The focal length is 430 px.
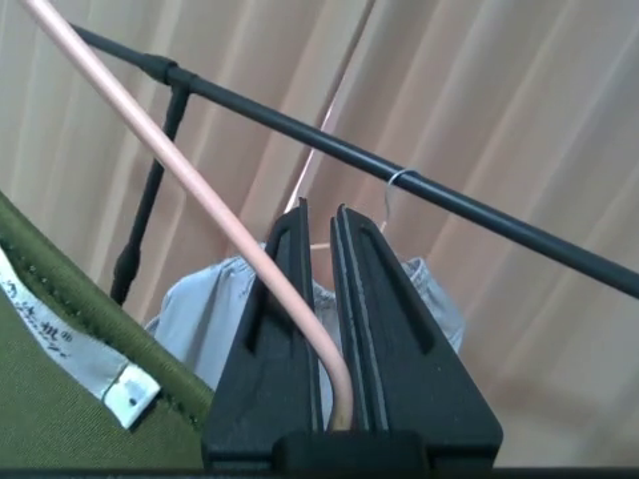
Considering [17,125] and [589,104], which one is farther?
[17,125]

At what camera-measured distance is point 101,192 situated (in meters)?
0.93

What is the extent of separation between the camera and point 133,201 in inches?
36.27

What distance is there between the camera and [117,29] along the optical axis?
0.81 meters

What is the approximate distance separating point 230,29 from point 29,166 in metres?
0.60

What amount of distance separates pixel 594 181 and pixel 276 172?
51.3 cm

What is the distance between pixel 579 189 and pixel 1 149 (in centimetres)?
119.3

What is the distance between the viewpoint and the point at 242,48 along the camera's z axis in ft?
2.48

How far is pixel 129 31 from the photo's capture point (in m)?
0.80

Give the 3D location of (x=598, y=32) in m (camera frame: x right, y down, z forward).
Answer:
(0.387, -0.288, 0.620)

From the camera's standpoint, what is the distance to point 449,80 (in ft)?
2.25

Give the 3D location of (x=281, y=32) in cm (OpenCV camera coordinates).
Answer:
(-6.5, -35.5, 73.6)

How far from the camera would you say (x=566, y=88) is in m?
0.65

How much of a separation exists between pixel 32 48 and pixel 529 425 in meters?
1.25

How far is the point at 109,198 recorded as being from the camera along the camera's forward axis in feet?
3.06

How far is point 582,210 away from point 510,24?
0.30 meters

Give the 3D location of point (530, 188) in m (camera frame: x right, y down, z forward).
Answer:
(0.330, -0.080, 0.696)

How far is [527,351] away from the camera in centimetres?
78.1

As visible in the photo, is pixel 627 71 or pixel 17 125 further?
pixel 17 125

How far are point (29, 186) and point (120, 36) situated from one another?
17.39 inches
